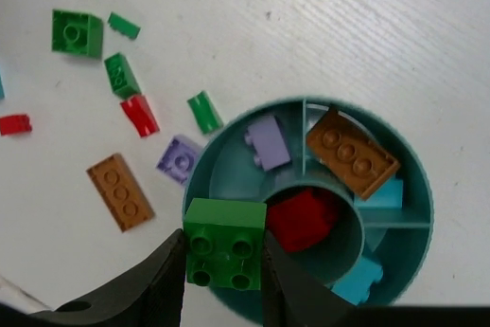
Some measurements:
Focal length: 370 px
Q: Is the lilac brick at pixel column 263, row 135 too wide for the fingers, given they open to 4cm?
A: No
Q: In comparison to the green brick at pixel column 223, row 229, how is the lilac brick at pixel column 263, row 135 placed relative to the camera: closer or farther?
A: Farther
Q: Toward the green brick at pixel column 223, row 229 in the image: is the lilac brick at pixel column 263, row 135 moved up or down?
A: Down
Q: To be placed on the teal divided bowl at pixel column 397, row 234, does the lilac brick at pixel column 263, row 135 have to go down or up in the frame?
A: Down
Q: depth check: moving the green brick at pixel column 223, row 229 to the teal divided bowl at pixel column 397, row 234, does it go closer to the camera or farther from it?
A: Farther
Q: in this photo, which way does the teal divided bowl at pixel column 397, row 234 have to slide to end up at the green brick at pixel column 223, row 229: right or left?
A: Left
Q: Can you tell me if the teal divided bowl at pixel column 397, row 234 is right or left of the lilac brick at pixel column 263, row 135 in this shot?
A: Right
